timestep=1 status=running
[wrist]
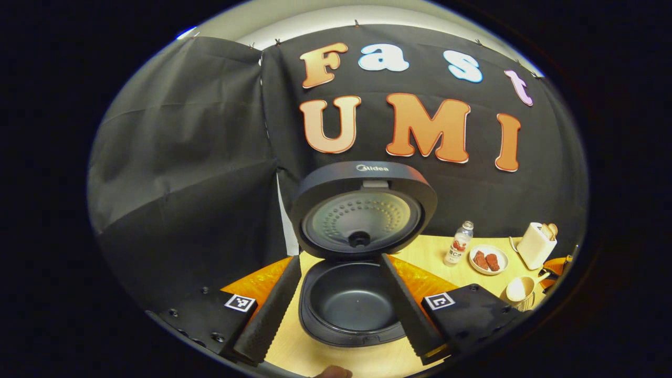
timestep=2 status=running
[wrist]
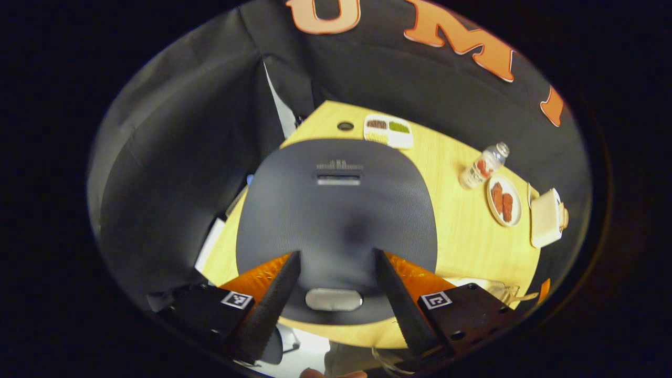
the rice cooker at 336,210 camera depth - 6.9 inches
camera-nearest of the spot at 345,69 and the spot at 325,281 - the spot at 325,281
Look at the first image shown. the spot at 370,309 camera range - 12.1 inches
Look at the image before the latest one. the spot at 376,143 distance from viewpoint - 28.8 inches
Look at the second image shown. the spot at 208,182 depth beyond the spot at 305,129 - 5.5 inches
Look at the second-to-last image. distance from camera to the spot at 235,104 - 27.1 inches
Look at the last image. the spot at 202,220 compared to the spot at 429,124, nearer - the spot at 429,124
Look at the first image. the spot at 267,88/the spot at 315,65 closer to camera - the spot at 315,65
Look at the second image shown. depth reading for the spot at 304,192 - 7.3 inches
